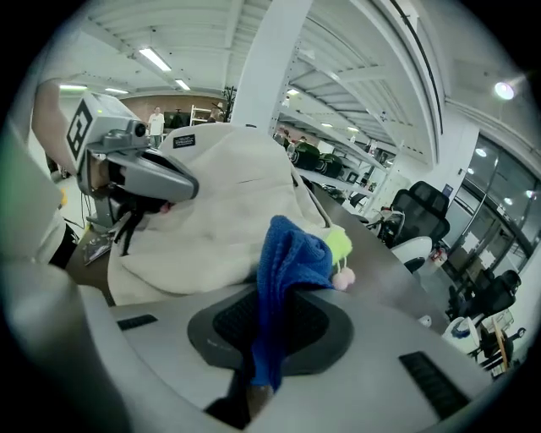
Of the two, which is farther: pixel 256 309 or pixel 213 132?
pixel 213 132

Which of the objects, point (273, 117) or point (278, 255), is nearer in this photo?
point (278, 255)

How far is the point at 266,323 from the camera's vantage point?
78 millimetres

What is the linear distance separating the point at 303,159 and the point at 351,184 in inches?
33.21

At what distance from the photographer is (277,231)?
0.313 ft

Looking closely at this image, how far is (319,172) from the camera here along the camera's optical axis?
1.352 metres

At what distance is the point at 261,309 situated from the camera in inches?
3.15

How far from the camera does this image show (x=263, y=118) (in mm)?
628

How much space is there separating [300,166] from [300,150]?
161 mm

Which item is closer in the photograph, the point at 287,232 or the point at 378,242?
the point at 287,232

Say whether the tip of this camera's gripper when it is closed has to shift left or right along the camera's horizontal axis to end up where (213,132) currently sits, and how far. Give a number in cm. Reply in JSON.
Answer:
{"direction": "left", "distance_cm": 10.9}

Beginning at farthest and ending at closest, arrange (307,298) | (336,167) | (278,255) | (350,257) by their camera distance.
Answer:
(336,167)
(350,257)
(278,255)
(307,298)

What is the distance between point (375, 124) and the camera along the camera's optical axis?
108.1cm

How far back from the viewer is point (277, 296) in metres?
0.078

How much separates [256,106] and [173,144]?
614 mm

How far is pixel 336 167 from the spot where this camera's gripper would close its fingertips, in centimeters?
155.1

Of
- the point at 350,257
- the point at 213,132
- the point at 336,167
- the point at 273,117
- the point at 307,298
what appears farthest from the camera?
the point at 336,167

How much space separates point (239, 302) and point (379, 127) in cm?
201.5

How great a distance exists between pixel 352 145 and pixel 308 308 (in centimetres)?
144.3

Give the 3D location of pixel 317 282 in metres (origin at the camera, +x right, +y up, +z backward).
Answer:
(0.030, -0.045, -0.080)

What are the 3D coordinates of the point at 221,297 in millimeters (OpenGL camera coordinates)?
(-33, -51, -69)

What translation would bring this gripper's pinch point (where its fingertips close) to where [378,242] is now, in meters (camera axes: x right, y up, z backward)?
(0.395, -0.041, -0.285)

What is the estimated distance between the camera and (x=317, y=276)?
0.274 feet

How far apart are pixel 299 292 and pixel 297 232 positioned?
0.138 feet

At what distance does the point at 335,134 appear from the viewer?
0.913 meters

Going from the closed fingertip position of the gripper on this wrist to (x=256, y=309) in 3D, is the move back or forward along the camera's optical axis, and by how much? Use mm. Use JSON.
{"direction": "back", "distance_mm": 25}

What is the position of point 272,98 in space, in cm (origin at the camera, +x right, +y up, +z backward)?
(-0.7, 67.1, -56.6)
